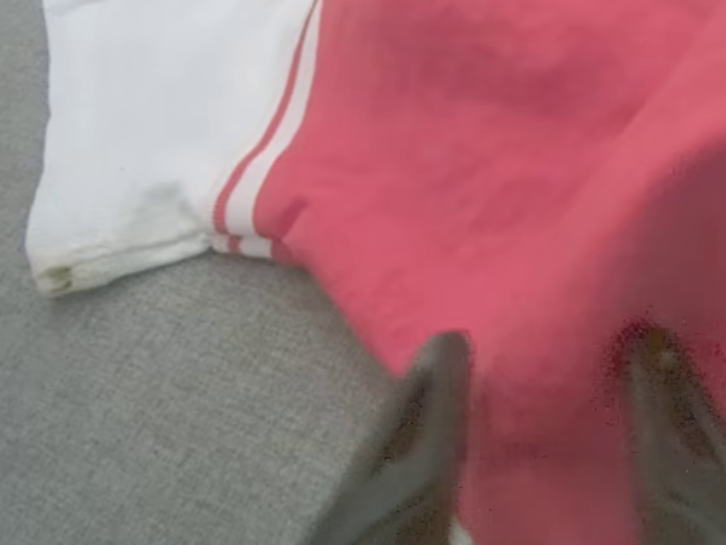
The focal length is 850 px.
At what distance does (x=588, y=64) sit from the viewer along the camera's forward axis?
0.453 ft

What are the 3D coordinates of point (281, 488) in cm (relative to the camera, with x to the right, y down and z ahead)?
(-1.5, 4.1, 16.5)

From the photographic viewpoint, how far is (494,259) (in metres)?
0.140

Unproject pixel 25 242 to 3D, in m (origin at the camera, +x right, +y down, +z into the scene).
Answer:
(-0.084, -0.007, 0.235)

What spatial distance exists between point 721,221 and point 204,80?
0.583ft

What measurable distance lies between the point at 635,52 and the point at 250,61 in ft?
0.414

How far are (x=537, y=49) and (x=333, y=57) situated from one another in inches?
2.23

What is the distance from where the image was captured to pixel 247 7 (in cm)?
25.2

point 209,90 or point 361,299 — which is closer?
point 361,299

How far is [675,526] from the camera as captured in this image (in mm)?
70

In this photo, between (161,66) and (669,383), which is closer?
(669,383)

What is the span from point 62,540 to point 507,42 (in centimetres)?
13.0

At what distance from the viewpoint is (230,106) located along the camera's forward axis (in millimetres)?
226

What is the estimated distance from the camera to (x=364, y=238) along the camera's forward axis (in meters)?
0.163

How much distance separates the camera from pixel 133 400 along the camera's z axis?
0.192 meters

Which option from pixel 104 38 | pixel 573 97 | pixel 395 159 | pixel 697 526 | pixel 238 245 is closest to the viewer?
pixel 697 526

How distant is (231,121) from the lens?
222mm

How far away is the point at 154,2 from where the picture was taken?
27.6 cm

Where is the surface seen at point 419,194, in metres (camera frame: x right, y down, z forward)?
(0.011, -0.015, 0.159)

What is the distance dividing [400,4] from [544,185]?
5.1cm

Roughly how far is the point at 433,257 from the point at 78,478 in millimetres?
91

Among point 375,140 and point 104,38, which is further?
point 104,38

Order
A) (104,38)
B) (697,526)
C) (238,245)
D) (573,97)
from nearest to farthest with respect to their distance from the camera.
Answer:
(697,526) → (573,97) → (238,245) → (104,38)
